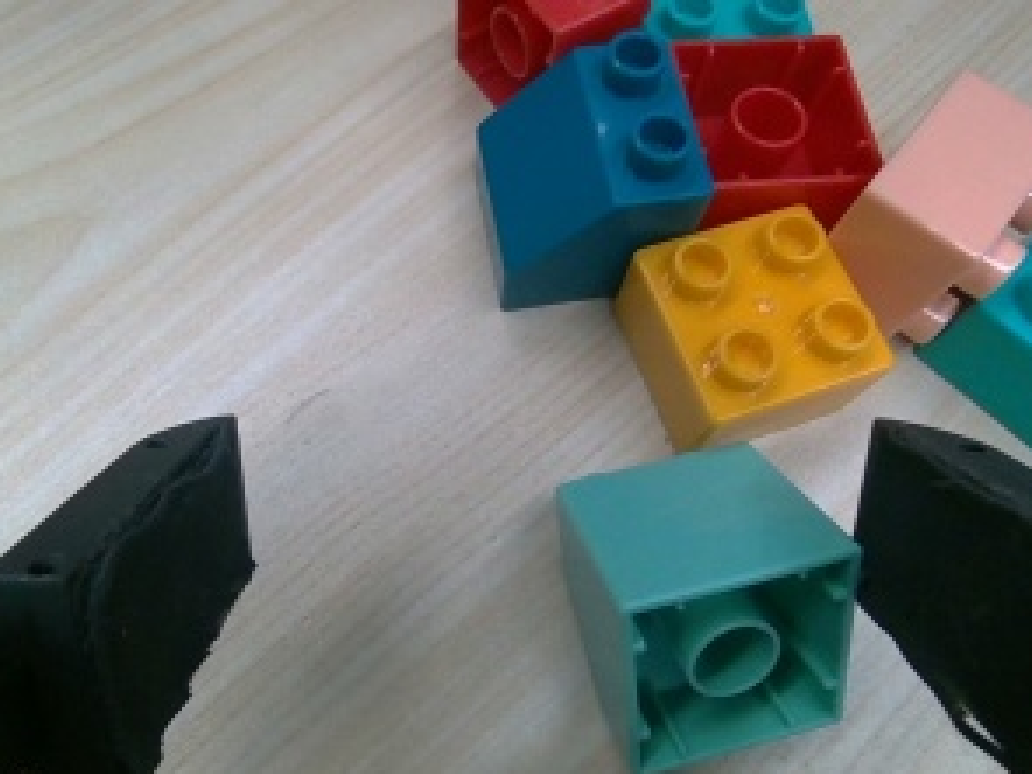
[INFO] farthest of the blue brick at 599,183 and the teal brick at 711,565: The blue brick
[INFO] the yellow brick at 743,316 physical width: 3.6 centimeters
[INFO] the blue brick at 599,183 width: 3.7 centimeters
